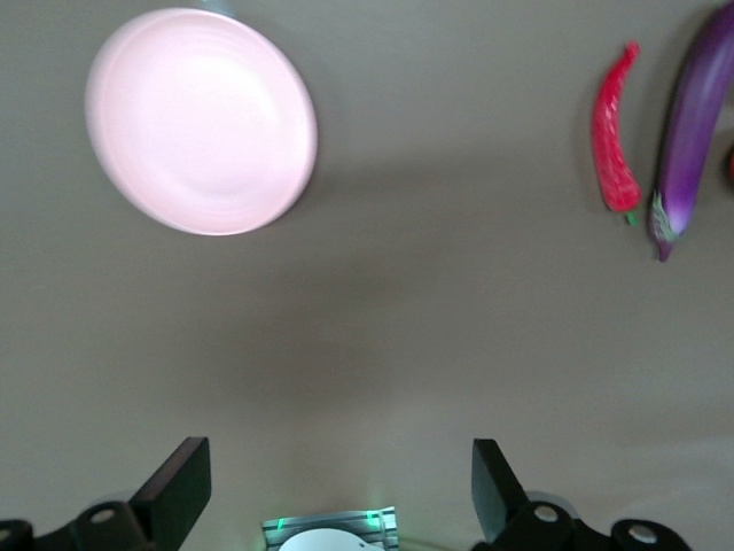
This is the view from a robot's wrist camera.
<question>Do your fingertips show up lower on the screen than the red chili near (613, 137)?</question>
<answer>yes</answer>
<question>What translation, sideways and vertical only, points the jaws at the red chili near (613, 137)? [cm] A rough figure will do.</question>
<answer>25 to the right, 18 up</answer>
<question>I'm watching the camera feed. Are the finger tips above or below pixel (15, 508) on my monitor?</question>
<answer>above</answer>
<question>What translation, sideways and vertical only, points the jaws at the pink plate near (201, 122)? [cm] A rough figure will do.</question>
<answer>15 to the left, 19 up</answer>
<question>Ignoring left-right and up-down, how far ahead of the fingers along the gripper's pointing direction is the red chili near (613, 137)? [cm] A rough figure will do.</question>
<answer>29</answer>
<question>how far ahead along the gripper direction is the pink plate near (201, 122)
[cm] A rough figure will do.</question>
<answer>27</answer>
